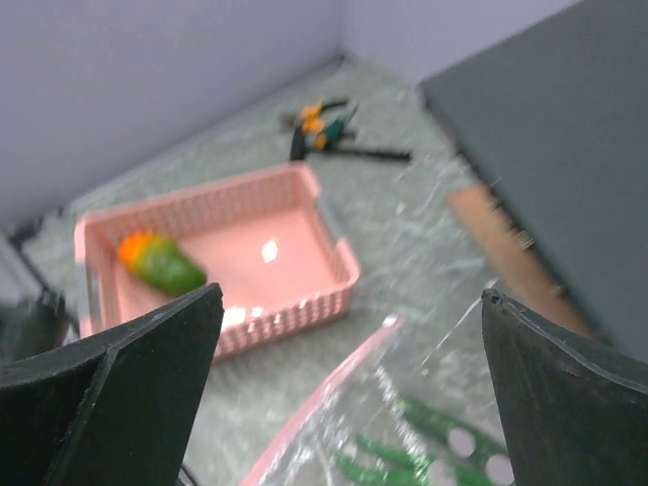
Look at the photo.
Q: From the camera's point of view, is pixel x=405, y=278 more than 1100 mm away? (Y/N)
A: N
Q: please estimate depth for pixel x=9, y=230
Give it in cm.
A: 68.1 cm
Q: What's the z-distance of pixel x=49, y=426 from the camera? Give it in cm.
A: 7.3 cm
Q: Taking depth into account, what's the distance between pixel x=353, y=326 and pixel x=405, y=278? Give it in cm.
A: 10.1 cm
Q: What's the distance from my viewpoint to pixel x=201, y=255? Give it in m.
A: 0.625 m
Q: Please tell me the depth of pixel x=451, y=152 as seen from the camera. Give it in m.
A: 0.751 m
